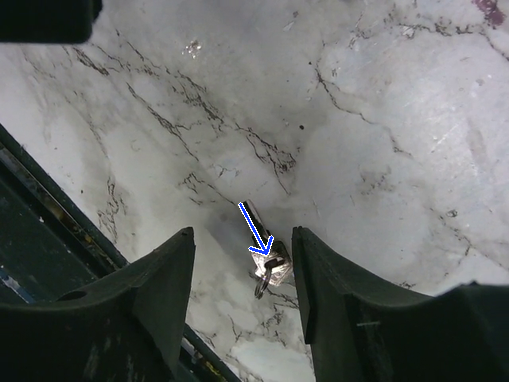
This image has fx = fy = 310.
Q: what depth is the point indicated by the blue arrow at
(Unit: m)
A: Roughly 0.160 metres.
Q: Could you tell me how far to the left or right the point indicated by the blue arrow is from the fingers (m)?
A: 0.011 metres right, roughly.
